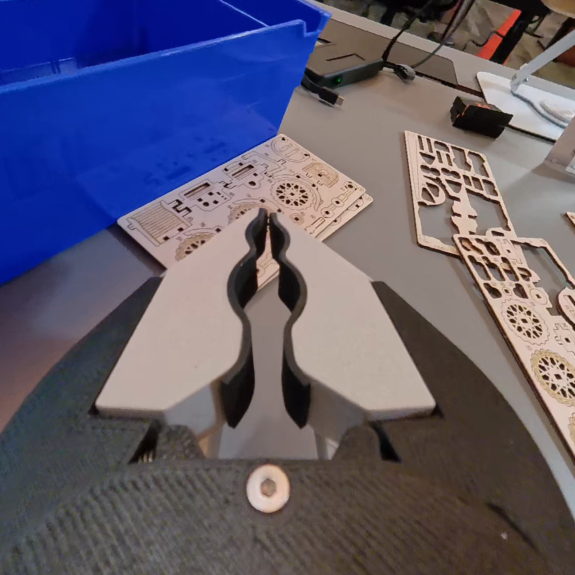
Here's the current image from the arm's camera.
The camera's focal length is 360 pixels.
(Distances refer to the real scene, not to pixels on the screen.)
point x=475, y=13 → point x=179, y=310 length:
208.8 inches
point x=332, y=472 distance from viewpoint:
2.2 inches
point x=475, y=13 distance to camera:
149.2 inches
